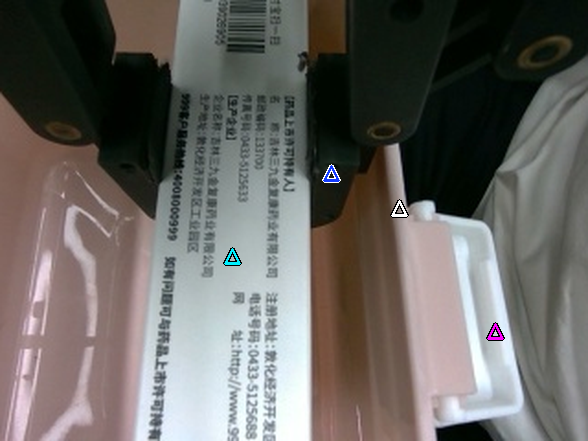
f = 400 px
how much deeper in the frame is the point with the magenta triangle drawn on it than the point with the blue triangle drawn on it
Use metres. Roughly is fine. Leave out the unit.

0.03

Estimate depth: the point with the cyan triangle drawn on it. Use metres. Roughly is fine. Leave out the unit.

0.06

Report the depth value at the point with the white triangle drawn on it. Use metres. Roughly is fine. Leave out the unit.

0.08

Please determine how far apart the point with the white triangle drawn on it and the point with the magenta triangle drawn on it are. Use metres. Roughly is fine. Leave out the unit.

0.05

